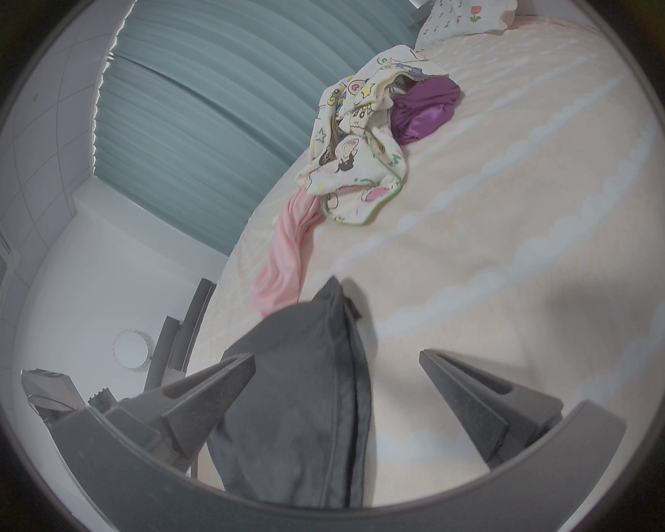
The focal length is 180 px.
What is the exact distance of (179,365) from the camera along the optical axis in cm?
144.5

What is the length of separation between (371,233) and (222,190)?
6.581ft

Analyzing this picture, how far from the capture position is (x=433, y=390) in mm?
76

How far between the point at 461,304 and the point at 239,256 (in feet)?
2.72

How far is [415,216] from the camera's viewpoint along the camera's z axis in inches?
5.53

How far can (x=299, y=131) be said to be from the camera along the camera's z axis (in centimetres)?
122.0

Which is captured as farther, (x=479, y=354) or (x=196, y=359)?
(x=196, y=359)

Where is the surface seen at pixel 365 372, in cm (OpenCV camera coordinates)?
(2.2, 6.9, 10.6)

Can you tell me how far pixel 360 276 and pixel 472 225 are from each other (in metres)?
0.10

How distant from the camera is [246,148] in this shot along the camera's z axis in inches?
51.09

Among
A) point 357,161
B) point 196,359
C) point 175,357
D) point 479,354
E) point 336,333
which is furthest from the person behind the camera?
point 175,357

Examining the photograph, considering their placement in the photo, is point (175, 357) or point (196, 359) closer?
point (196, 359)

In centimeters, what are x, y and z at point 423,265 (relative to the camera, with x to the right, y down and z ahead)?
(6.3, -0.1, 11.6)

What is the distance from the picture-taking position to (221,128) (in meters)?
1.13

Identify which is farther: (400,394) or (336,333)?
(336,333)

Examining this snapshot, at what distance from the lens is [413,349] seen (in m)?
0.10

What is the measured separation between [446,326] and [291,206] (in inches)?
9.47

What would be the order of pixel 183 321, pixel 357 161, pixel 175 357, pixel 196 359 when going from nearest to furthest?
pixel 357 161, pixel 196 359, pixel 175 357, pixel 183 321

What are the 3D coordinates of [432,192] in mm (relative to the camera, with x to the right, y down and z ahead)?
(87, -64, 137)

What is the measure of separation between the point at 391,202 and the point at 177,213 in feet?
8.68

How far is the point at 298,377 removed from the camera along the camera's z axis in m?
0.12

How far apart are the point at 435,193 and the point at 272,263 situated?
0.684 feet

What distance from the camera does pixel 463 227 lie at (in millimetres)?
104
